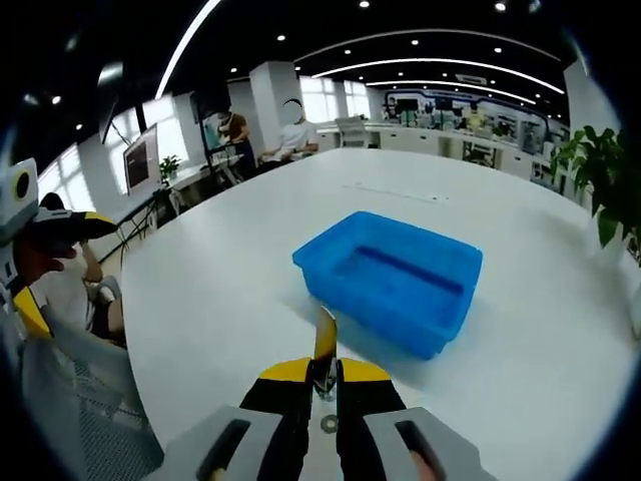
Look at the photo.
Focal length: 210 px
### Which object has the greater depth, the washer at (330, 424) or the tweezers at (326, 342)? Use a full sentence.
Of the two, the washer at (330, 424) and the tweezers at (326, 342), the farther is the washer.

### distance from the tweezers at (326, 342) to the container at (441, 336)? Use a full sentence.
A string stretched from the tweezers at (326, 342) to the container at (441, 336) would measure 0.093 meters.

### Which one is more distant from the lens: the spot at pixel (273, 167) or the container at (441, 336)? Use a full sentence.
Out of the spot at pixel (273, 167) and the container at (441, 336), the one further from the camera is the spot at pixel (273, 167).

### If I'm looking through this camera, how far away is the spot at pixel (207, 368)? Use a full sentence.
The estimated depth of the spot at pixel (207, 368) from the camera is 0.171 meters.

